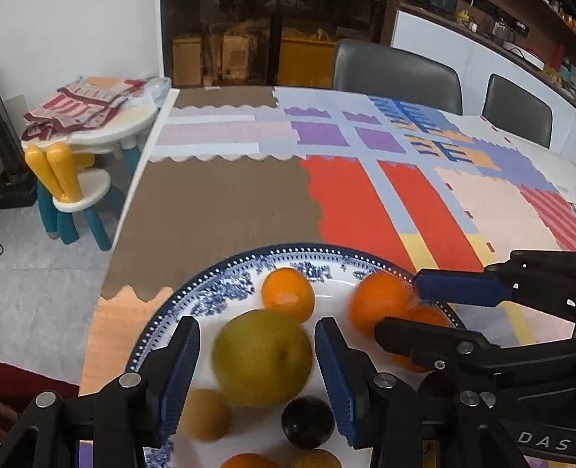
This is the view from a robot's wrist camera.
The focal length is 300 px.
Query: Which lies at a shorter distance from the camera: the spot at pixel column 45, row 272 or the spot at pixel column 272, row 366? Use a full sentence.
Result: Between the spot at pixel column 272, row 366 and the spot at pixel column 45, row 272, the nearer to the camera turns out to be the spot at pixel column 272, row 366.
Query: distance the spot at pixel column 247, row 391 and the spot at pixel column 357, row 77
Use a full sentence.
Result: The spot at pixel column 357, row 77 lies at a distance from the spot at pixel column 247, row 391 of about 627 mm.
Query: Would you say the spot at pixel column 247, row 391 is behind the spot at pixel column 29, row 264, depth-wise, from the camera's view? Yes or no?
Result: No.
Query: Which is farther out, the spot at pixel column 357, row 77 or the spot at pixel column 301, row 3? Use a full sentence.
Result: For the spot at pixel column 357, row 77 versus the spot at pixel column 301, row 3, the deeper object is the spot at pixel column 301, row 3.
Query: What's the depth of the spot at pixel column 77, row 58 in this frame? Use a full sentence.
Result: The distance from the camera to the spot at pixel column 77, row 58 is 1010 mm.
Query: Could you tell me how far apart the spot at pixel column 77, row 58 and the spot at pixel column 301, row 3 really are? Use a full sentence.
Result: The actual distance between the spot at pixel column 77, row 58 and the spot at pixel column 301, row 3 is close to 1087 mm.
